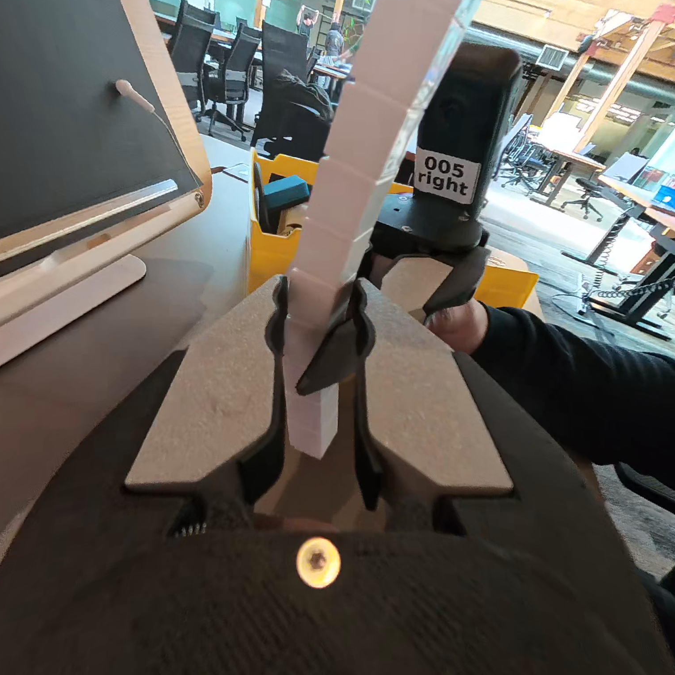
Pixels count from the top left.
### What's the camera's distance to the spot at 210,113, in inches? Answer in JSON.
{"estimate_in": 138.0}

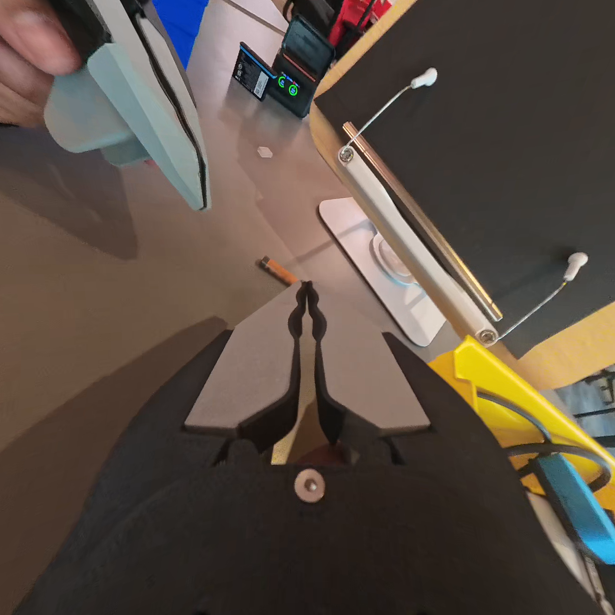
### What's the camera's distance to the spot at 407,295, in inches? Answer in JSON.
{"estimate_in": 13.7}

